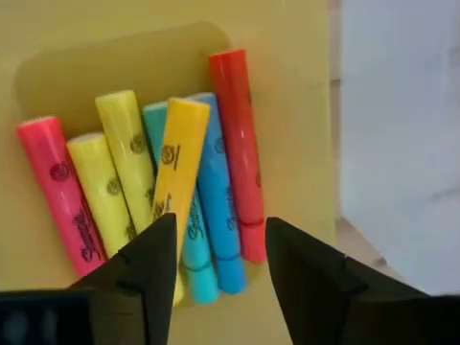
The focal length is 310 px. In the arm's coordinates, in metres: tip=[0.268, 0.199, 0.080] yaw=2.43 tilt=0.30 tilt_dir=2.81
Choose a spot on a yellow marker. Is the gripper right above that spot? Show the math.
Yellow marker: at (116, 104)
Going straight down, the gripper lands at: (197, 199)
Error right in the image: about -0.033 m
Error up in the image: about 0.043 m
Image right, in the arm's axes = (cos(yaw), sin(yaw)) = (cos(2.43), sin(2.43)) = (-0.757, 0.653)
Image up, in the arm's axes = (-sin(yaw), cos(yaw)) = (-0.653, -0.757)
Move = error right * image right + error up * image up = -0.033 * (-0.757, 0.653) + 0.043 * (-0.653, -0.757) = (-0.003, -0.054) m
New position = tip + move = (0.268, 0.199) + (-0.003, -0.054) = (0.265, 0.145) m
Length of the move = sqrt((-0.003)^2 + (-0.054)^2) = 0.054 m
Lined up (within 0.02 m)? 0.054 >= 0.02, so no
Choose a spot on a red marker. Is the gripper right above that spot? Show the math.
Red marker: at (227, 62)
Going straight down, the gripper lands at: (197, 199)
Error right in the image: about 0.019 m
Error up in the image: about 0.061 m
Image right, in the arm's axes = (cos(yaw), sin(yaw)) = (cos(2.43), sin(2.43)) = (-0.757, 0.653)
Image up, in the arm's axes = (-sin(yaw), cos(yaw)) = (-0.653, -0.757)
Move = error right * image right + error up * image up = 0.019 * (-0.757, 0.653) + 0.061 * (-0.653, -0.757) = (-0.054, -0.034) m
New position = tip + move = (0.268, 0.199) + (-0.054, -0.034) = (0.214, 0.165) m
Length of the move = sqrt((-0.054)^2 + (-0.034)^2) = 0.064 m
Lined up (within 0.02 m)? 0.064 >= 0.02, so no
